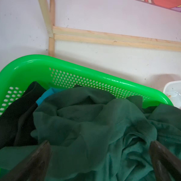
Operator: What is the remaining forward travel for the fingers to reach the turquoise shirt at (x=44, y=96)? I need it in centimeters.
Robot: 11.7
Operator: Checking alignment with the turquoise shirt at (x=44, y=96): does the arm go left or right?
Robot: left
